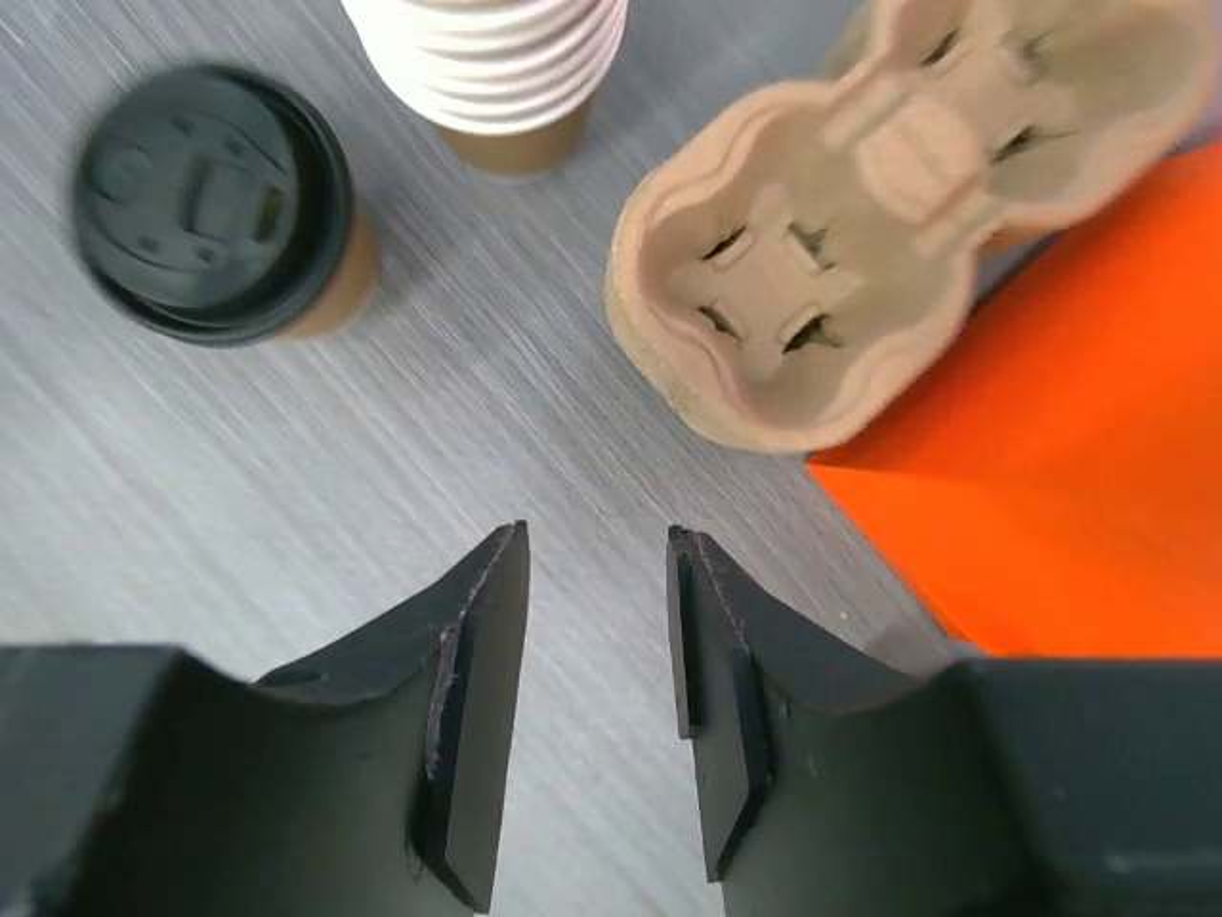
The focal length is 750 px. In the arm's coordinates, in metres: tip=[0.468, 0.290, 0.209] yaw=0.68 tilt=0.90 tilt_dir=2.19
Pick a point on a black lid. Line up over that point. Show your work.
Black lid: at (214, 186)
Spot straight below the gripper: (574, 505)
Gap right in the image ≈ -0.114 m
Gap up in the image ≈ 0.101 m
Image right, in the arm's axes = (cos(yaw), sin(yaw)) = (cos(0.68), sin(0.68)) = (0.778, 0.629)
Image up, in the arm's axes = (-sin(yaw), cos(yaw)) = (-0.629, 0.778)
Move = gap right × image right + gap up × image up = -0.114 × (0.778, 0.629) + 0.101 × (-0.629, 0.778) = (-0.152, 0.007) m
Target = tip + move = (0.468, 0.290) + (-0.152, 0.007) = (0.316, 0.297) m
Distance to move = √((-0.152)² + 0.007²) = 0.152 m
Lined up before the move (within 0.02 m)? 0.152 ≥ 0.02, so no
